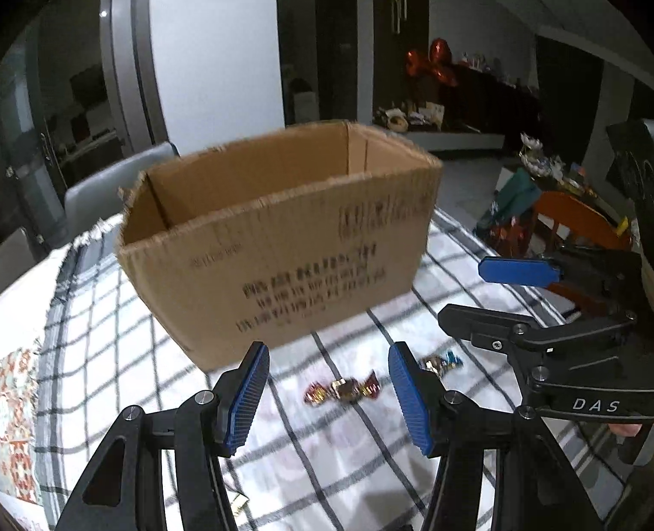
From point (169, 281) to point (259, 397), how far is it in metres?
0.09

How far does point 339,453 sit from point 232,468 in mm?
87

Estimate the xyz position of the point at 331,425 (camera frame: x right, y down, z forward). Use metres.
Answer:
(0.003, 0.127, 0.182)

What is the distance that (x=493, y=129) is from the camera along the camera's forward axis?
100.30 inches

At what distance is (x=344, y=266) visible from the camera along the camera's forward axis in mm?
198

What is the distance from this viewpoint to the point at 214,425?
6.6 cm

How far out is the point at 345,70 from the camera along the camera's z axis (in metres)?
2.25

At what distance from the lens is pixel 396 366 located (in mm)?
103

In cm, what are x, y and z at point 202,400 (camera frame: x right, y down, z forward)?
(-4.2, 4.4, 7.2)

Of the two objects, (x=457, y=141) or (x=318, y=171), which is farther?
(x=457, y=141)

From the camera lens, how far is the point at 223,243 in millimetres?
138

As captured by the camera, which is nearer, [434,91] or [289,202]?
[289,202]

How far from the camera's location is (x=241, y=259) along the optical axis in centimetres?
15.1

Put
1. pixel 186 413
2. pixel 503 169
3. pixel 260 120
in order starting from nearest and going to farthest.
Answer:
pixel 186 413
pixel 260 120
pixel 503 169

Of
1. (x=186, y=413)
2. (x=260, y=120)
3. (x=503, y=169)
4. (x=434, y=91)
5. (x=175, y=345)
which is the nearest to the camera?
(x=186, y=413)

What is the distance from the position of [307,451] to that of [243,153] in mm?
276

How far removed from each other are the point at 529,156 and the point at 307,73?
2.77m

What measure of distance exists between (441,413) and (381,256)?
5.98 inches

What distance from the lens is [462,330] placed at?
0.391 feet

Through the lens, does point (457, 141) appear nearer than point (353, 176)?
No

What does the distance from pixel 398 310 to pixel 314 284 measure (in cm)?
11.3

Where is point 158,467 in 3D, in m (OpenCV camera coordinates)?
(-0.056, 0.065, 0.053)

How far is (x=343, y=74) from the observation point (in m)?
2.32
